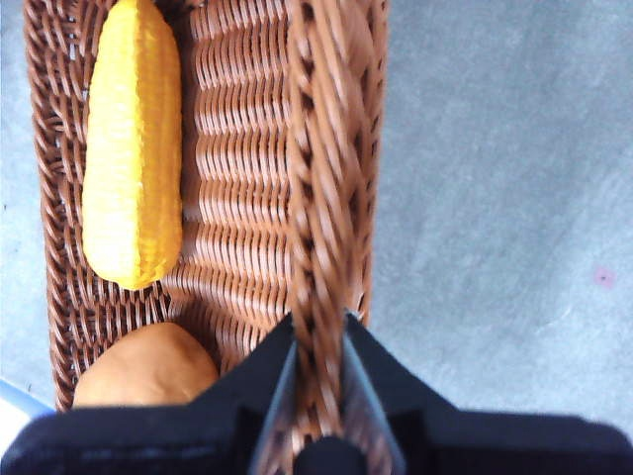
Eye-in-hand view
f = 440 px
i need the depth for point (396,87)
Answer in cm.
27.0 centimeters.
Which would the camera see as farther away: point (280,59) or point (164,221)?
Point (164,221).
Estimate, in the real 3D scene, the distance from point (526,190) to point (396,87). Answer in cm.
9.7 centimeters.
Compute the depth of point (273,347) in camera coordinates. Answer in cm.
10.3 centimeters.
